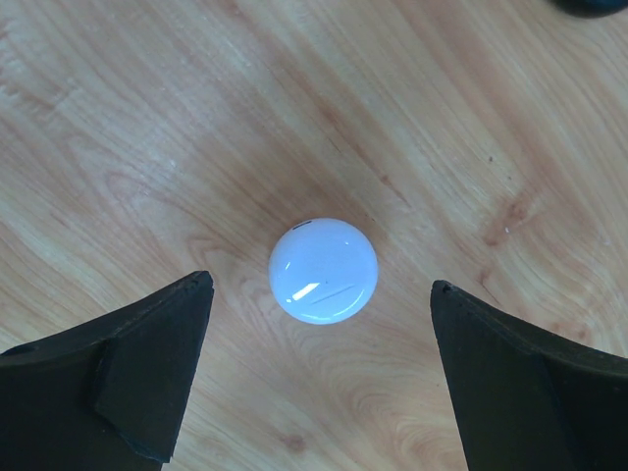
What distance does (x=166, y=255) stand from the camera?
0.176 m

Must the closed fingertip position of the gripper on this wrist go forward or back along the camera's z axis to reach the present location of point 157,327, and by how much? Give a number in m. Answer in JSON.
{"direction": "back", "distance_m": 0.045}

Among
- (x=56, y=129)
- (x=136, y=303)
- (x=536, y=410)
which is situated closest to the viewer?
(x=536, y=410)

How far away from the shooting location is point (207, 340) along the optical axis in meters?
0.192

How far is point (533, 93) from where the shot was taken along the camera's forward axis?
0.563 feet

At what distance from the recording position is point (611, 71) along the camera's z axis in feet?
0.566

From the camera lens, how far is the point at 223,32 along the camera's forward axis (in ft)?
0.491

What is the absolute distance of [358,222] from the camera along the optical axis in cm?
18.1

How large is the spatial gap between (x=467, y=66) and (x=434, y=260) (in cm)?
9.0

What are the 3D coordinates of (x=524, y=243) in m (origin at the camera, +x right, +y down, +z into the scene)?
(0.105, 0.002, 0.196)

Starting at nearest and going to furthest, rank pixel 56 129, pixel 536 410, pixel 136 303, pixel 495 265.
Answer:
pixel 536 410 < pixel 136 303 < pixel 56 129 < pixel 495 265

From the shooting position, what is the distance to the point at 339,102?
0.535ft

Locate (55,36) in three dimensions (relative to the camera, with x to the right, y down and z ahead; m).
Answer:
(-0.100, -0.077, 0.143)

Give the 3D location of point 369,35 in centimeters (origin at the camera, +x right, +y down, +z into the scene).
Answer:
(2.0, -8.3, 15.6)

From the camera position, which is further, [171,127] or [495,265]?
[495,265]

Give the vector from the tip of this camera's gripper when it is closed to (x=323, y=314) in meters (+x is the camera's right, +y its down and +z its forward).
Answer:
(0.002, 0.015, 0.021)

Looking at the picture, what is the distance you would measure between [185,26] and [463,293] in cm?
14.3

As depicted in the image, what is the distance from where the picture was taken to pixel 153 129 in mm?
158

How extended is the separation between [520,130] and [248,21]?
0.129m

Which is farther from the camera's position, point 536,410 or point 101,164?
point 101,164

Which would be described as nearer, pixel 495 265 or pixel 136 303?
pixel 136 303

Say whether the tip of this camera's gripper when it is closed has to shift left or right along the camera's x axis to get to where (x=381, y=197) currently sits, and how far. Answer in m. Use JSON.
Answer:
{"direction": "right", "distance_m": 0.029}

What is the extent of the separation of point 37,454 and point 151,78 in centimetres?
13.4

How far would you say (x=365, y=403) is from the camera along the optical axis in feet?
0.712

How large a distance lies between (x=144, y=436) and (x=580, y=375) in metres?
0.099

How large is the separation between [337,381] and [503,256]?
11.1 centimetres

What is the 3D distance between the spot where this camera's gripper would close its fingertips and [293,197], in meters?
0.046
